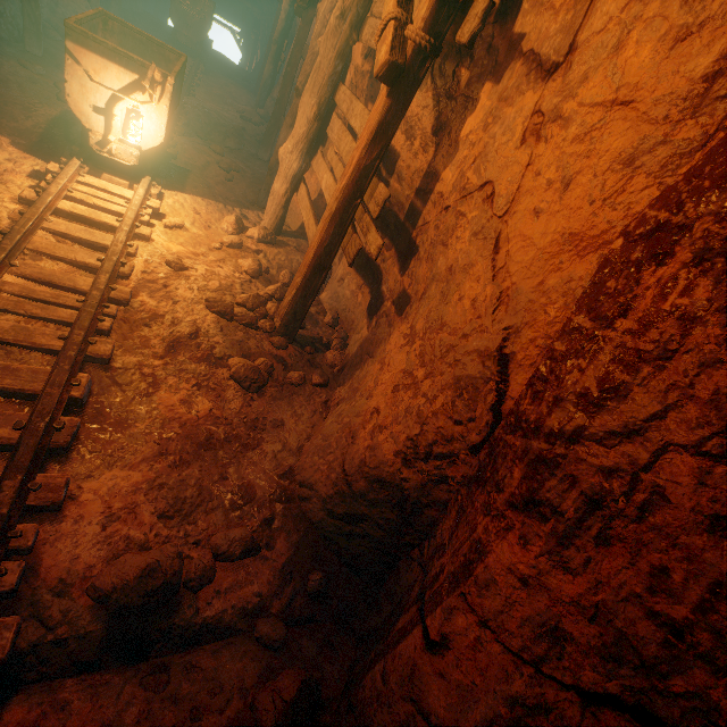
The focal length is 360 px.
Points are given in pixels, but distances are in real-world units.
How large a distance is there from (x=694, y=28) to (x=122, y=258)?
14.8 ft

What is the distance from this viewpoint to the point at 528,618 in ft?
4.78

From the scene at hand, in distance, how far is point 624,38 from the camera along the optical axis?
1.68 meters

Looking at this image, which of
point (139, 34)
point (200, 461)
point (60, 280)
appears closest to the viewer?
point (200, 461)

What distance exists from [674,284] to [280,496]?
2635mm

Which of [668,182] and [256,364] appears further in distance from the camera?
[256,364]

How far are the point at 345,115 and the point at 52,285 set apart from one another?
11.7 ft

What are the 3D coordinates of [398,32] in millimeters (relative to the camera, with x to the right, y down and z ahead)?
(241, -2308, 2533)

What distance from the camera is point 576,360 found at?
5.08ft

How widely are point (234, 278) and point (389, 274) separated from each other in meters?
1.99

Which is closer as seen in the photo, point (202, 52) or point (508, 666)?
point (508, 666)

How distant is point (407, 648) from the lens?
1.76m

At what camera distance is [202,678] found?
76.2 inches

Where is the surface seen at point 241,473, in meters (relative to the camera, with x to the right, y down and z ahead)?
(-0.97, 0.87, 2.90)

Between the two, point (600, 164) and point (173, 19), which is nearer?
point (600, 164)

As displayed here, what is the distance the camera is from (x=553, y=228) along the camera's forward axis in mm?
1933

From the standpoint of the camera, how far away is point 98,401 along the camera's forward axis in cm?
282

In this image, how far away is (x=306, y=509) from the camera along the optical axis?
2791 mm

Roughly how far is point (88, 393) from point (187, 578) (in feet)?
5.18

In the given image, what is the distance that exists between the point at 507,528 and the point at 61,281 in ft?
13.1

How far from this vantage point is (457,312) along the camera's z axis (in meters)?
2.49

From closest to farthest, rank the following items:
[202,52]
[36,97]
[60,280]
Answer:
[60,280] → [36,97] → [202,52]

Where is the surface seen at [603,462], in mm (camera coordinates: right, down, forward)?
(898, 371, 1358)
